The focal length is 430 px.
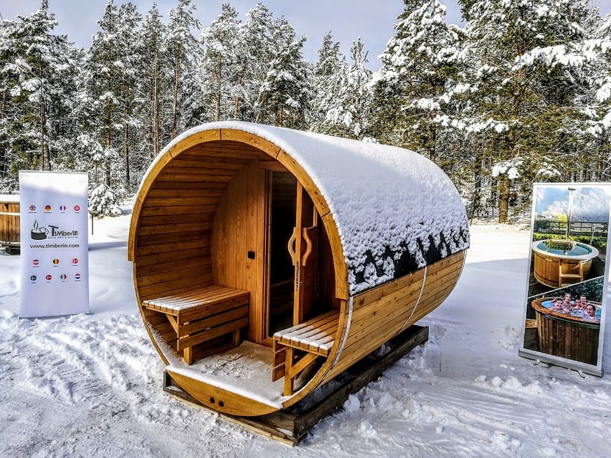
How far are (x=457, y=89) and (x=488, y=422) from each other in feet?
46.8

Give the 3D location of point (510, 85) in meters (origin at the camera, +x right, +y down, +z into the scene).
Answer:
(7.29, -5.11, 15.20)

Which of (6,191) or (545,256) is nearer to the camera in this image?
(545,256)

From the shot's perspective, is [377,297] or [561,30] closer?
[377,297]

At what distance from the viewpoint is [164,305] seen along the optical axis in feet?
13.1

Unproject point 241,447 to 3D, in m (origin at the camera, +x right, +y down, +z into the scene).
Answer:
(-0.49, 1.69, 3.30)

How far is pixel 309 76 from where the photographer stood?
2209cm

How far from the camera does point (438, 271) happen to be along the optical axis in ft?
15.1

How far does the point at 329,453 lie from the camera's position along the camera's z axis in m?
3.21

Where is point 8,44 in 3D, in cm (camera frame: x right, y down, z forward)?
(-1358, -842, 1952)

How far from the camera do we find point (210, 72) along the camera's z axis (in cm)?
2323

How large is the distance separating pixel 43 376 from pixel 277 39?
28.7m

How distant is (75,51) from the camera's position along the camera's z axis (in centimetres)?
2723

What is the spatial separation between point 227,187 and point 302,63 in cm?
1733

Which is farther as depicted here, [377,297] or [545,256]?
[545,256]

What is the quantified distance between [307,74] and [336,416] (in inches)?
769

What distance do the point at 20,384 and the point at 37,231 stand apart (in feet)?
8.58

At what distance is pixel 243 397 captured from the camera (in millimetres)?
3504

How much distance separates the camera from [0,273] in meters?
8.33

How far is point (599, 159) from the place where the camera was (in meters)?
14.9

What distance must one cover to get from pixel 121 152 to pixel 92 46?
7087 mm

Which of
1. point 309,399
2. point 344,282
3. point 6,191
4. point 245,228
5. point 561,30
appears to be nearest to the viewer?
point 344,282

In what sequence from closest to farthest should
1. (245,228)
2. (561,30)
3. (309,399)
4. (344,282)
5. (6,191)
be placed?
(344,282), (309,399), (245,228), (561,30), (6,191)
